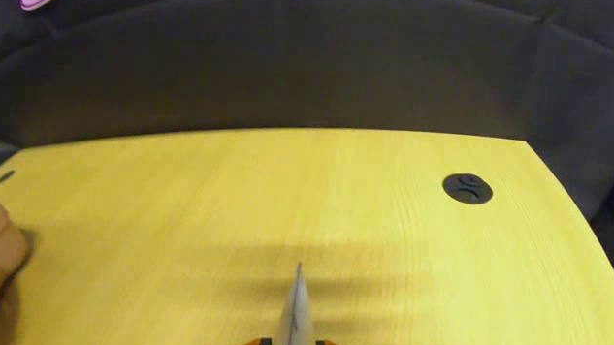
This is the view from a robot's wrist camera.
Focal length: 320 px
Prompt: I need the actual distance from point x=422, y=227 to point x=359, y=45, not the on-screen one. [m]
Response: Approx. 0.240 m.

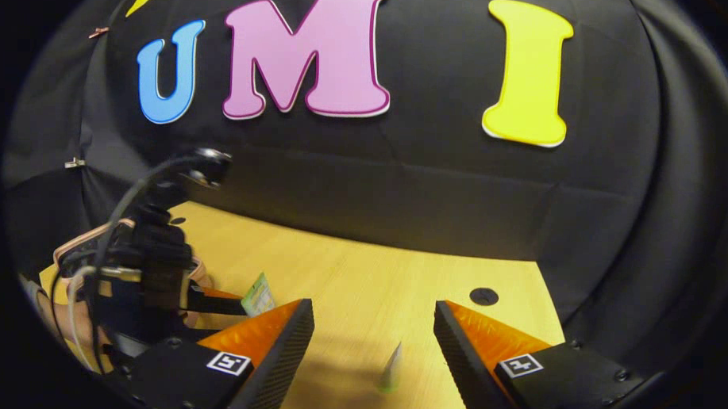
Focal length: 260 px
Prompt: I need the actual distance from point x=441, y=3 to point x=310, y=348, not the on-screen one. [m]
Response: Approx. 0.652 m.

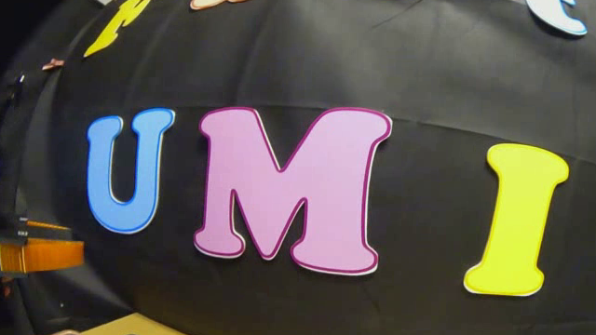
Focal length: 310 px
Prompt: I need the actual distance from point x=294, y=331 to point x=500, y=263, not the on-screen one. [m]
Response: Approx. 0.426 m.

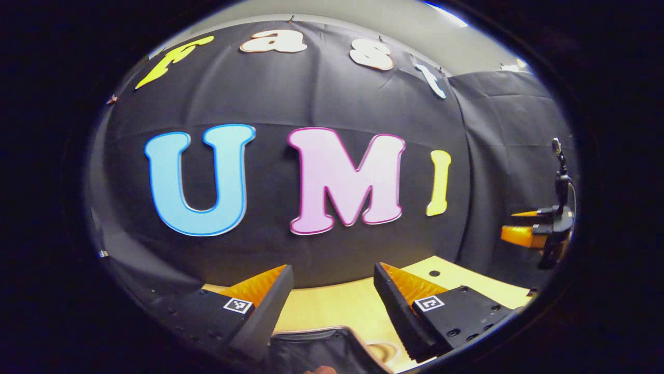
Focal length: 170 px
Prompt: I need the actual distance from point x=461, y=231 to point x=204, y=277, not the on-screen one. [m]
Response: Approx. 0.852 m.

